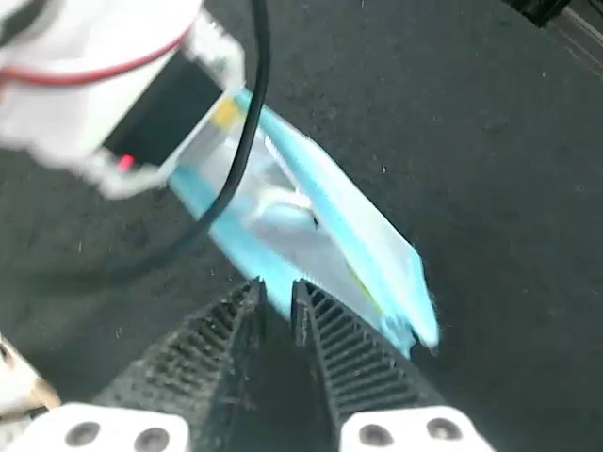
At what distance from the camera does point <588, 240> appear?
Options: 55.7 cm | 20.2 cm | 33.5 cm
33.5 cm

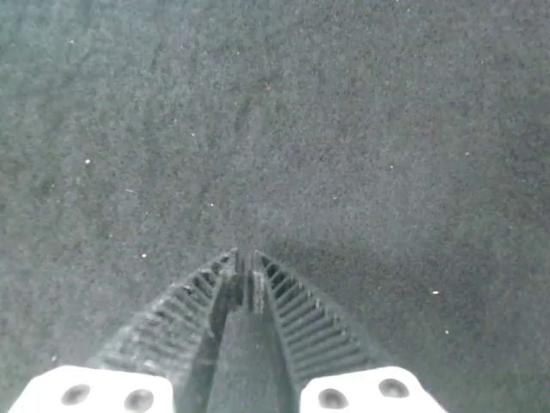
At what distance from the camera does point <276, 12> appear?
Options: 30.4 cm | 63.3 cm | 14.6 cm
14.6 cm

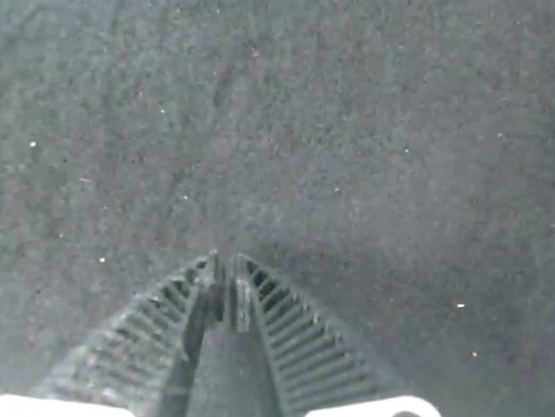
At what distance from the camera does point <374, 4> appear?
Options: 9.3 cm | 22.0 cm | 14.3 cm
14.3 cm

